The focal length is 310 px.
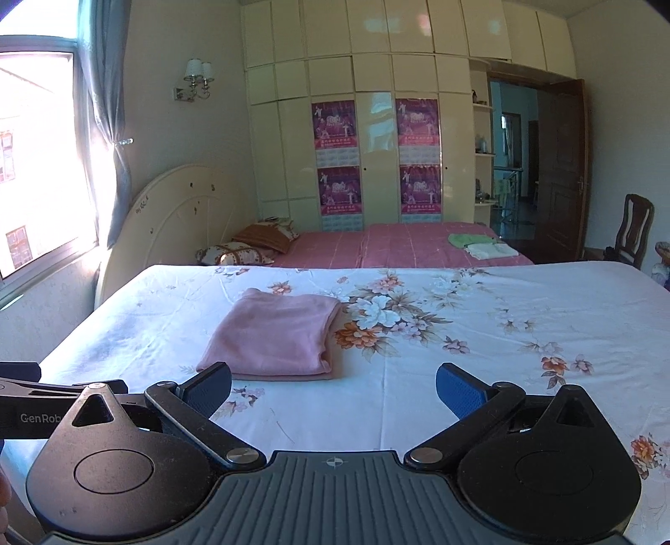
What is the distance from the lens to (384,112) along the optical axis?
8.054 feet

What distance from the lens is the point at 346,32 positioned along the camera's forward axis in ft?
6.957

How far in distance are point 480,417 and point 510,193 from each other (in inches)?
199.58

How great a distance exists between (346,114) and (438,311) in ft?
7.973

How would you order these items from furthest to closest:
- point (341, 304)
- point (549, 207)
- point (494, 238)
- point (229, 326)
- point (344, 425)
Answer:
point (549, 207) > point (494, 238) > point (341, 304) > point (229, 326) > point (344, 425)

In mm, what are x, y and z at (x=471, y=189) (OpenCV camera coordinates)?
(1301, -958, 2690)

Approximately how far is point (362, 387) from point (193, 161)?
6.108ft

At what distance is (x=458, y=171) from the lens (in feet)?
8.617

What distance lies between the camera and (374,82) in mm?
2330

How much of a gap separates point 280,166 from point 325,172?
0.434 m

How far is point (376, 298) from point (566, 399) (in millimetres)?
696

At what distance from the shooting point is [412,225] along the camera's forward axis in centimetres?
229.9

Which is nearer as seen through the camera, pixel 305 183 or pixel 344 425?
pixel 344 425

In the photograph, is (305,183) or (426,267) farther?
(305,183)

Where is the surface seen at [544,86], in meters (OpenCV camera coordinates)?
(2.425, -2.349, 2.442)

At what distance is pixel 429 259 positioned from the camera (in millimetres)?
1630

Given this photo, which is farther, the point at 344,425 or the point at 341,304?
the point at 341,304

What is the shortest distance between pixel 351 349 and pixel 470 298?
334 millimetres

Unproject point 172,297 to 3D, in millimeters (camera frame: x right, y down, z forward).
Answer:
(-469, 21, 813)

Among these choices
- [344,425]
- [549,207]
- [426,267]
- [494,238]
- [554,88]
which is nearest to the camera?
[344,425]

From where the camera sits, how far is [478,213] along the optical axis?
295.8cm

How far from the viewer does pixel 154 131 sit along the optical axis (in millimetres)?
1326

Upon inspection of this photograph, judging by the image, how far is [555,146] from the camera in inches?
101.72
